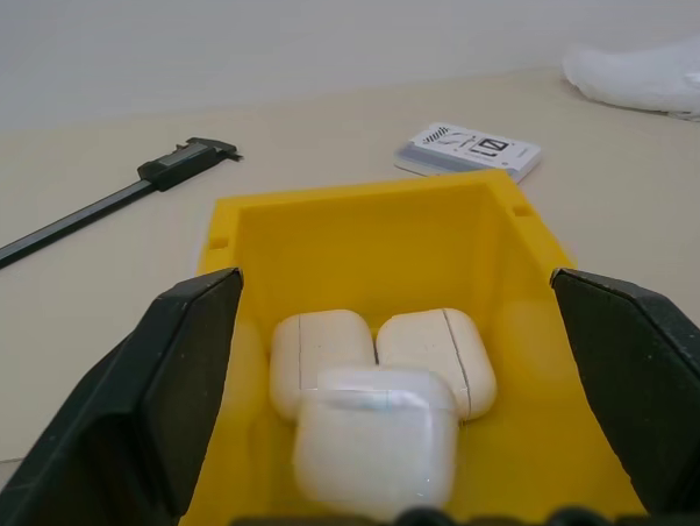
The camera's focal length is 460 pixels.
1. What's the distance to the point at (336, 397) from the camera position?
I'd estimate 6.2 inches.
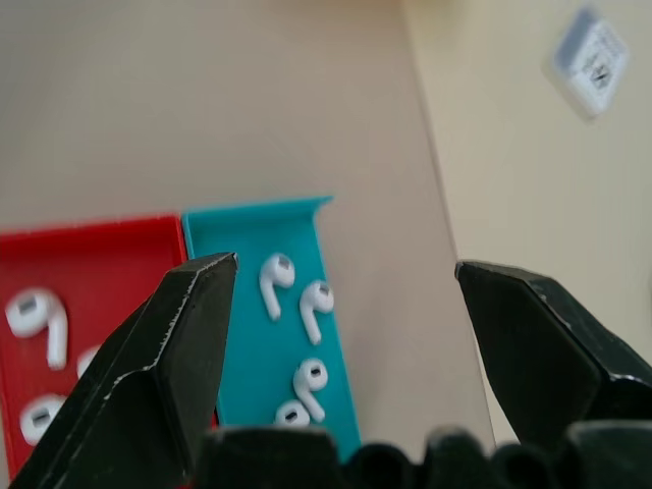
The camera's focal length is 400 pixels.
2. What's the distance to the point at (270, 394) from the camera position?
I'd estimate 8.1 inches.
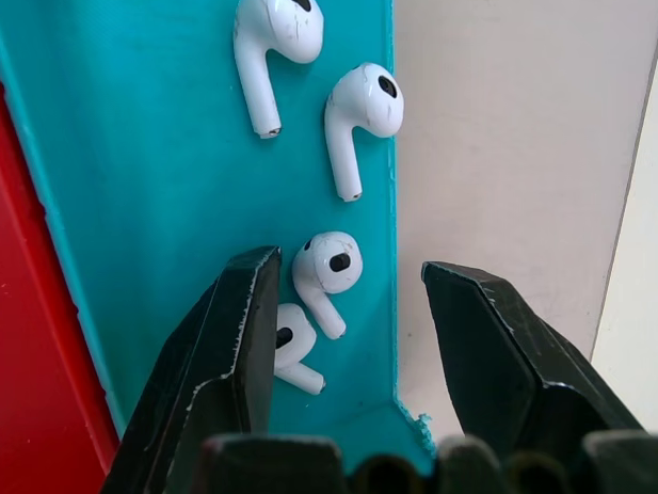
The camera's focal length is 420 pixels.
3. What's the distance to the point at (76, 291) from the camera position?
I'd estimate 3.1 inches.
